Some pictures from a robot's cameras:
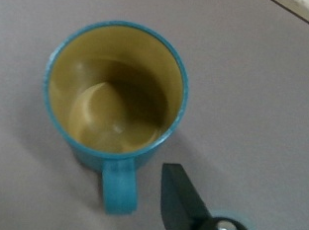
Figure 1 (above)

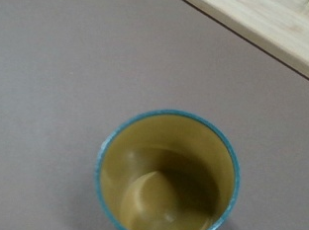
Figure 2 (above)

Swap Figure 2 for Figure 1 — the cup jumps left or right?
Left.

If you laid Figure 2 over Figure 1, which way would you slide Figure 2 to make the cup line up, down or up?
Up.

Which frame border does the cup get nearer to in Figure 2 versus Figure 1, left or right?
Right.

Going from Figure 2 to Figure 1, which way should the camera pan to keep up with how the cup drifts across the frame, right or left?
Left.

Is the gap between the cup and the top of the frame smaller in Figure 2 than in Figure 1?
No.

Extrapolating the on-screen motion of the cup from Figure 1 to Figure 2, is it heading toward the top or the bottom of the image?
The bottom.

